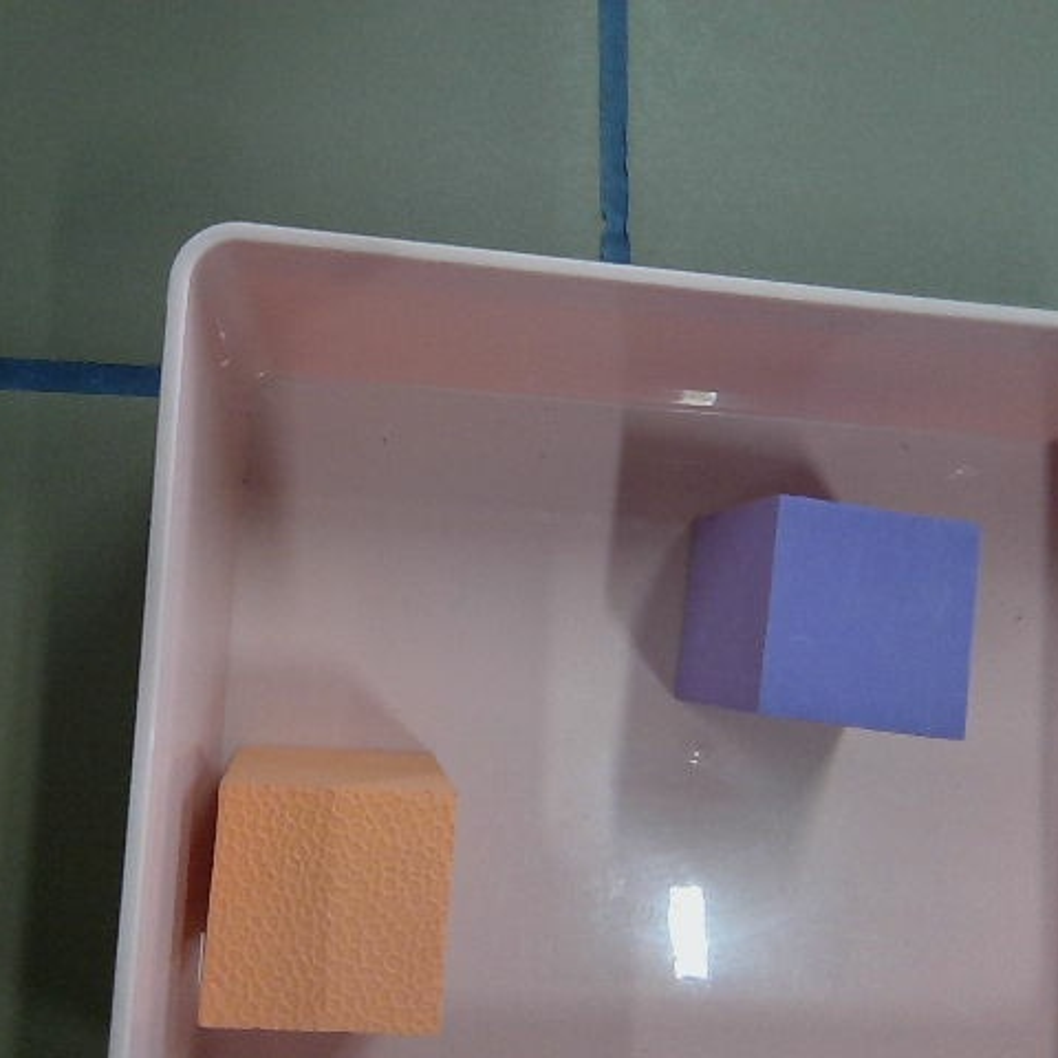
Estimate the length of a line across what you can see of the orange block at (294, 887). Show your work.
True span ≈ 5.9 cm
Edges: (212, 882), (447, 899)
Apparent span = √((447 − 212)² + (899 − 882)²) = 236 px
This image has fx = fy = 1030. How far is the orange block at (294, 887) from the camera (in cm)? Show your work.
Distance = focal length × true span / apparent span = 1030 × 5.9 / 236 = 25.8 cm
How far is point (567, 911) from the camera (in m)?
0.327
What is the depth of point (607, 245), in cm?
34.7
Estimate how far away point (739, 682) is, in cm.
28.9
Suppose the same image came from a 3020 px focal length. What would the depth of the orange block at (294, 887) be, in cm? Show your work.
Distance = focal length × true span / apparent span = 3020 × 5.9 / 236 = 75.5 cm
